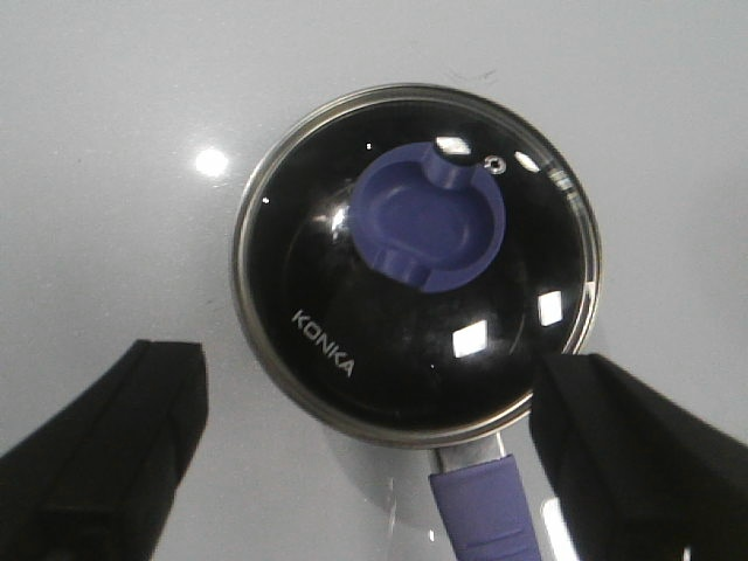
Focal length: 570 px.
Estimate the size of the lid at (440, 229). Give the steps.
Physical span ≈ 17.4 cm
Edge pixels: (297, 400), (528, 126)
Span in the image = √((528 − 297)² + (400 − 126)²) = 358 px
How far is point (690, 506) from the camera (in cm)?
7.2
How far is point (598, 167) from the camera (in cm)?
38.0
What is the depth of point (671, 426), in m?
0.080
